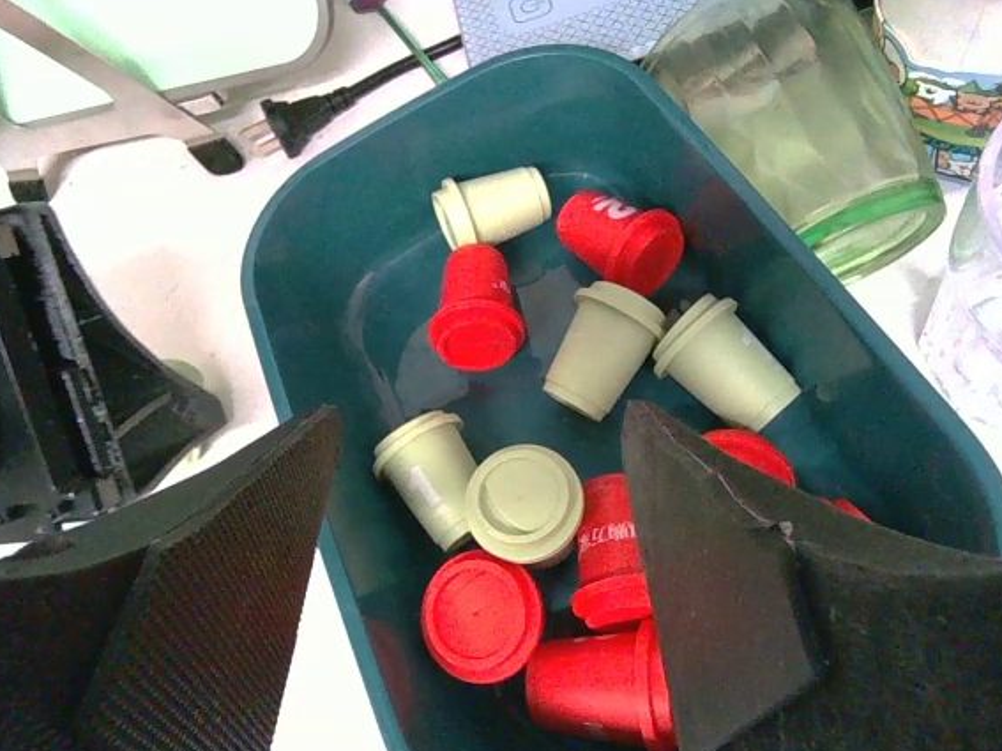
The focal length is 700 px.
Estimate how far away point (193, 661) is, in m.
0.079
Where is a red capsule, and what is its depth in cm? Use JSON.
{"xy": [478, 308], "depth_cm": 25.8}
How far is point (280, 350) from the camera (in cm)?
24.2
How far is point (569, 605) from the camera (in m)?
0.235
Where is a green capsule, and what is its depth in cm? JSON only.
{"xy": [607, 348], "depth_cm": 24.6}
